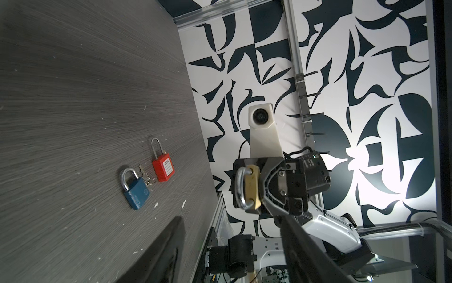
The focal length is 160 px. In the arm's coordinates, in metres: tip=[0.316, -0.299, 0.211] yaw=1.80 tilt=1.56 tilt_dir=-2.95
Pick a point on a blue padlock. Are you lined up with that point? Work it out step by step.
Blue padlock: pixel (136, 194)
Where the gripper would land if it went straight down: left of the image
Gap right in the image ≈ 0.066 m
Gap up in the image ≈ 0.125 m
Image right, in the arm's axes = (cos(yaw), sin(yaw)) = (cos(1.80), sin(1.80)) = (-0.227, 0.974)
Image up, in the arm's axes = (-sin(yaw), cos(yaw)) = (-0.974, -0.227)
Move = gap right × image right + gap up × image up = 0.066 × (-0.227, 0.974) + 0.125 × (-0.974, -0.227) = (-0.137, 0.036) m
New position = tip + move = (0.316, -0.299) + (-0.137, 0.036) = (0.179, -0.263) m
Length of the move = √((-0.137)² + 0.036²) = 0.142 m
Lined up (within 0.02 m)? 0.142 ≥ 0.02, so no
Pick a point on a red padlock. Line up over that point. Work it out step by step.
Red padlock: pixel (160, 172)
Where the gripper would land if it went straight down: left of the image
Gap right in the image ≈ 0.090 m
Gap up in the image ≈ 0.199 m
Image right, in the arm's axes = (cos(yaw), sin(yaw)) = (cos(1.80), sin(1.80)) = (-0.227, 0.974)
Image up, in the arm's axes = (-sin(yaw), cos(yaw)) = (-0.974, -0.227)
Move = gap right × image right + gap up × image up = 0.090 × (-0.227, 0.974) + 0.199 × (-0.974, -0.227) = (-0.214, 0.042) m
New position = tip + move = (0.316, -0.299) + (-0.214, 0.042) = (0.102, -0.257) m
Length of the move = √((-0.214)² + 0.042²) = 0.218 m
Lined up to begin with (within 0.02 m)? 0.218 ≥ 0.02, so no
